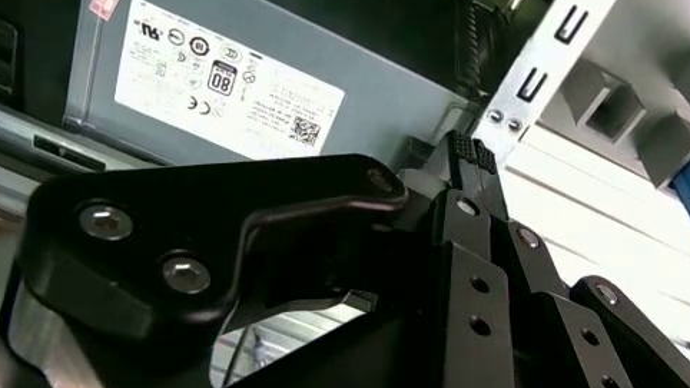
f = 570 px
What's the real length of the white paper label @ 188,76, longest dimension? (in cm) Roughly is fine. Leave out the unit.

8

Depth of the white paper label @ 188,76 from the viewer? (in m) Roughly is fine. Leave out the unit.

0.20

